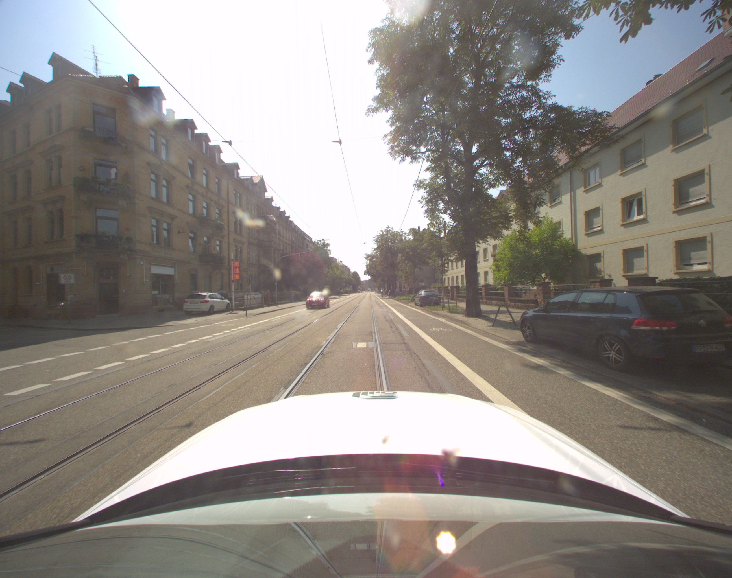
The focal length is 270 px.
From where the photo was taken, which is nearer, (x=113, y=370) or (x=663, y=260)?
(x=113, y=370)

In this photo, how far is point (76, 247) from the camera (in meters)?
17.9

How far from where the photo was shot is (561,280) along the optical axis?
66.4 ft

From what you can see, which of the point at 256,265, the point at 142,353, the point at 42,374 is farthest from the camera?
the point at 256,265

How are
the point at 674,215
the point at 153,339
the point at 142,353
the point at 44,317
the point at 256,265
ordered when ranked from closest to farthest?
the point at 142,353, the point at 153,339, the point at 674,215, the point at 44,317, the point at 256,265

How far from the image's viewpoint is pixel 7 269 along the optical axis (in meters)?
22.1

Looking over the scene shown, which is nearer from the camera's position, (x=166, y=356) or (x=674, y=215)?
(x=166, y=356)

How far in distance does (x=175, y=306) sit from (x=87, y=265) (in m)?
6.43

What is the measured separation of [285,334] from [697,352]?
9.75 meters

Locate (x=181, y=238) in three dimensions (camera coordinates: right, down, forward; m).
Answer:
(-16.99, -4.31, 24.58)

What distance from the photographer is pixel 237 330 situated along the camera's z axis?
10930 millimetres

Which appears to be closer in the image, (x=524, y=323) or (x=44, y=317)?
(x=524, y=323)

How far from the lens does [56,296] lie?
19682 millimetres

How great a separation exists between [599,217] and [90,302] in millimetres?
34306

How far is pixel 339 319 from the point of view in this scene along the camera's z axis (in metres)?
14.5

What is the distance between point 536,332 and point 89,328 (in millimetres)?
20135

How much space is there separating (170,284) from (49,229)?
7.85 metres

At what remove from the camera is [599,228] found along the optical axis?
59.7 ft

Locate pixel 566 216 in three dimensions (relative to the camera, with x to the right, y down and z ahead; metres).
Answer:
(14.92, -5.35, 20.89)

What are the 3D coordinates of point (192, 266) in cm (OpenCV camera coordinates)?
(-1712, -195, 2623)

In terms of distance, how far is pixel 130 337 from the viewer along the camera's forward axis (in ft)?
33.5

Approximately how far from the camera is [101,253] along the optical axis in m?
18.4

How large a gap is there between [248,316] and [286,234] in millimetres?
40696
